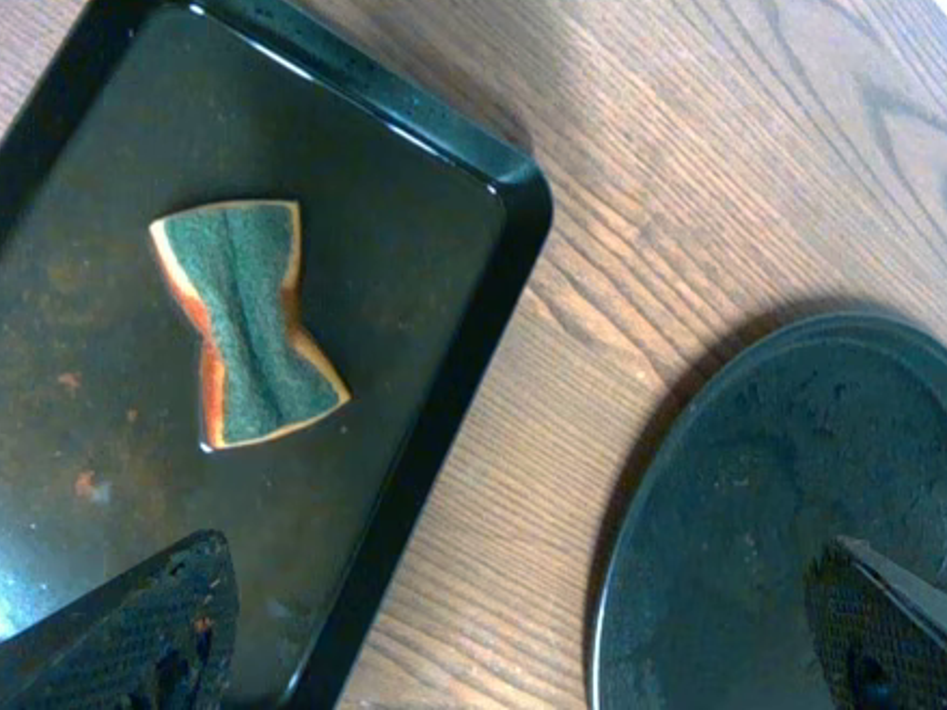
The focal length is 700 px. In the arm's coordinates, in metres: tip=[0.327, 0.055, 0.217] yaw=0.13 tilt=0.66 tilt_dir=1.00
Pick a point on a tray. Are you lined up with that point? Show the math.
Tray: at (22, 473)
Going straight down, the gripper lands at: (292, 420)
Offset right in the picture ~ -0.092 m
Offset up in the picture ~ -0.018 m
Picture right, in the arm's axes = (cos(yaw), sin(yaw)) = (cos(0.13), sin(0.13)) = (0.992, 0.130)
Picture up, in the arm's axes = (-sin(yaw), cos(yaw)) = (-0.130, 0.992)
Move = offset right * picture right + offset up * picture up = -0.092 * (0.992, 0.130) + (-0.018) * (-0.130, 0.992) = (-0.089, -0.030) m
Goal = tip + move = (0.327, 0.055) + (-0.089, -0.030) = (0.238, 0.025) m
Distance to move = sqrt((-0.089)**2 + (-0.030)**2) = 0.094 m
Lined up (within 0.02 m)? 0.094 >= 0.02, so no
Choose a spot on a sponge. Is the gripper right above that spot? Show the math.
Sponge: at (227, 244)
Going straight down, the gripper lands at: (292, 420)
Offset right in the picture ~ -0.026 m
Offset up in the picture ~ 0.067 m
Picture right, in the arm's axes = (cos(yaw), sin(yaw)) = (cos(0.13), sin(0.13)) = (0.992, 0.130)
Picture up, in the arm's axes = (-sin(yaw), cos(yaw)) = (-0.130, 0.992)
Move = offset right * picture right + offset up * picture up = -0.026 * (0.992, 0.130) + 0.067 * (-0.130, 0.992) = (-0.035, 0.063) m
Goal = tip + move = (0.327, 0.055) + (-0.035, 0.063) = (0.292, 0.118) m
Distance to move = sqrt((-0.035)**2 + 0.063**2) = 0.072 m
Lined up (within 0.02 m)? 0.072 >= 0.02, so no
